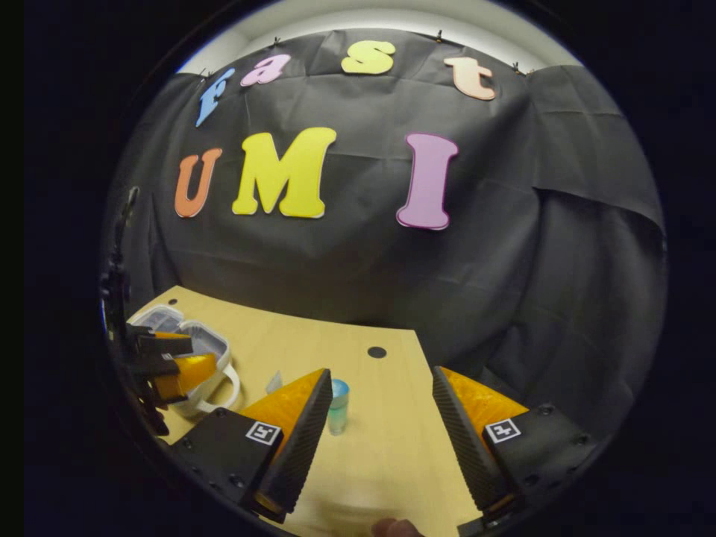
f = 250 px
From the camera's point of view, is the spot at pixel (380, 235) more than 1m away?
No
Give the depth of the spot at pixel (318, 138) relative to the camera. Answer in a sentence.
The picture puts the spot at pixel (318, 138) at a depth of 0.702m.
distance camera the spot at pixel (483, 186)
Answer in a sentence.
The depth of the spot at pixel (483, 186) is 0.719m.
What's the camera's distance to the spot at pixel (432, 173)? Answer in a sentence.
From the lens, the spot at pixel (432, 173) is about 0.710m away.
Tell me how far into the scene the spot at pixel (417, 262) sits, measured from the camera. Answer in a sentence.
The spot at pixel (417, 262) lies at roughly 0.791m from the camera.
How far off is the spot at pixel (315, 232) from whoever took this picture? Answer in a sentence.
The distance from the camera to the spot at pixel (315, 232) comes out to 0.781m.
